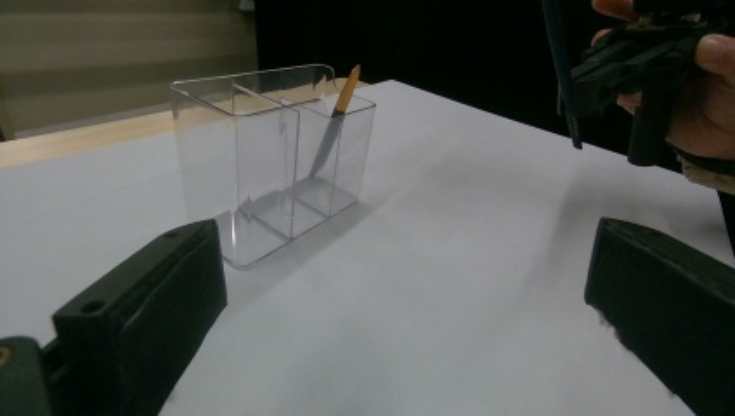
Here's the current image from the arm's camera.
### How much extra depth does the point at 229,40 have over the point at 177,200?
135.2 cm

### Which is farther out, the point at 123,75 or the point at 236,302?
the point at 123,75

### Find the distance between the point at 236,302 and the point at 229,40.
171.1 cm

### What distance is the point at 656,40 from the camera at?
26.0 cm

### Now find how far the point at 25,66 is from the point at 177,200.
127.0 cm

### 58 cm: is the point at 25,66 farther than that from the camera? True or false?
true

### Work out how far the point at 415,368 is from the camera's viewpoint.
19.7 cm

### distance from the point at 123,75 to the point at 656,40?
157.1 cm

